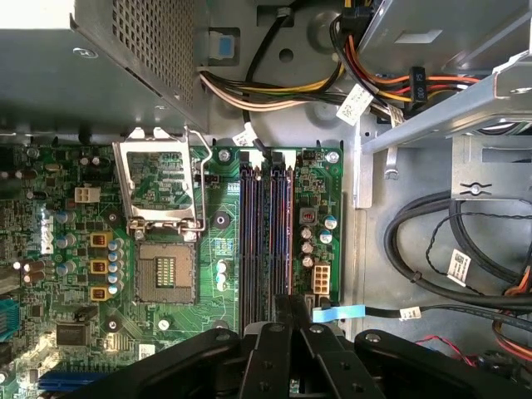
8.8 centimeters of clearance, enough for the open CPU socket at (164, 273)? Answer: Yes.
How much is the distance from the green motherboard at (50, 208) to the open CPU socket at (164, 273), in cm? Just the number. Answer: 9.1
